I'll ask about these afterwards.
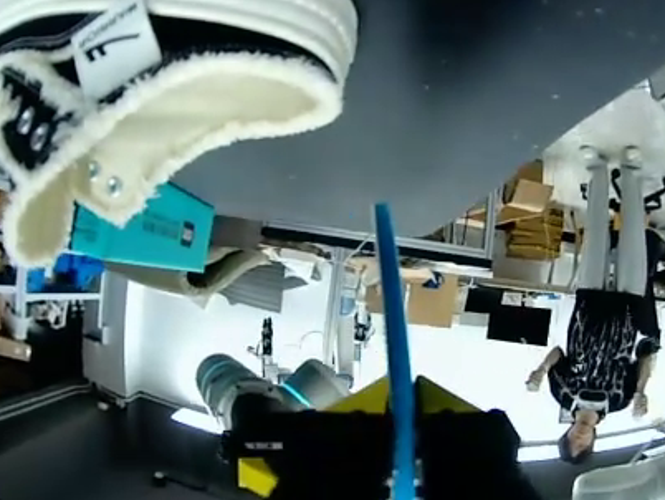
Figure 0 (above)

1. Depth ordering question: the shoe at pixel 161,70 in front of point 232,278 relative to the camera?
Yes
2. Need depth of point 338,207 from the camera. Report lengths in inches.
21.9 inches
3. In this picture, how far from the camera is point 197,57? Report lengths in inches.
3.9 inches
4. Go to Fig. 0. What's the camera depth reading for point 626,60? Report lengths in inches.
3.9 inches
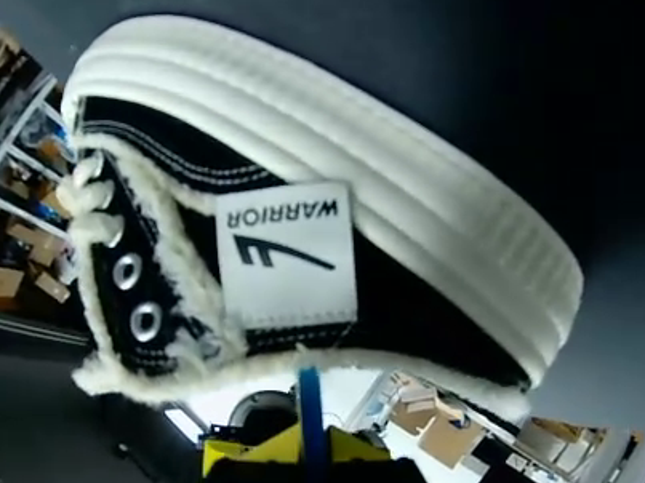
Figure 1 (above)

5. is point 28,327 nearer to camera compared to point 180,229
No
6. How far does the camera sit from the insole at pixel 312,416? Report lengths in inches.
3.5 inches
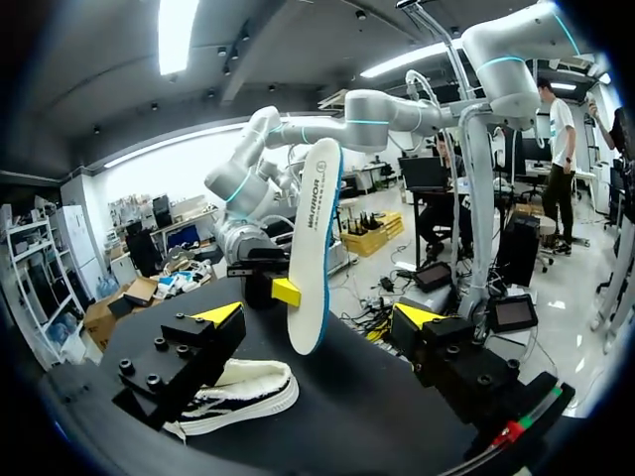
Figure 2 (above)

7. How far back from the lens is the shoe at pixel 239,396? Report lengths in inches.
7.4 inches
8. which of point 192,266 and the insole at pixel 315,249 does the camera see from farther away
Point 192,266
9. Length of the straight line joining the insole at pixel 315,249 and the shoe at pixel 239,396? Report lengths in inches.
8.4 inches
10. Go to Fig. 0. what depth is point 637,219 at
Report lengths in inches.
49.9 inches
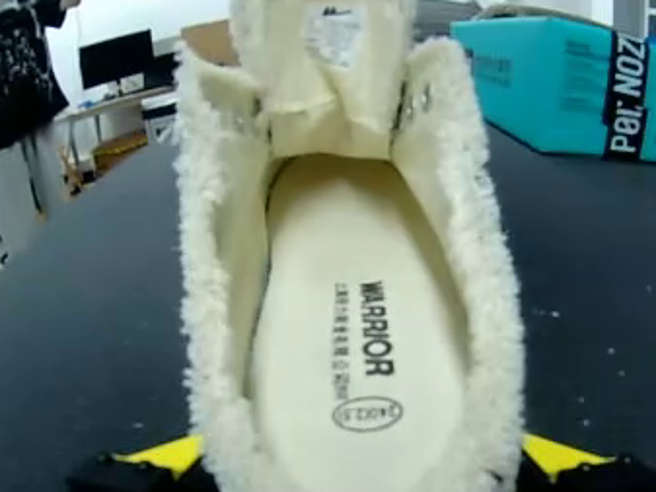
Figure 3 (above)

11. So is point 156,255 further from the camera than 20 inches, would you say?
No
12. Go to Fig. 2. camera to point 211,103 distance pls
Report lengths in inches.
136.0 inches
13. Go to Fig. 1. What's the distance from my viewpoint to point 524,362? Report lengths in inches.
3.0 inches
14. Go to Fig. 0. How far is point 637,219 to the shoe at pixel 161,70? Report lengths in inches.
78.4 inches
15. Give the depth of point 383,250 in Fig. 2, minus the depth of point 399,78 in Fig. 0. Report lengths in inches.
87.5 inches
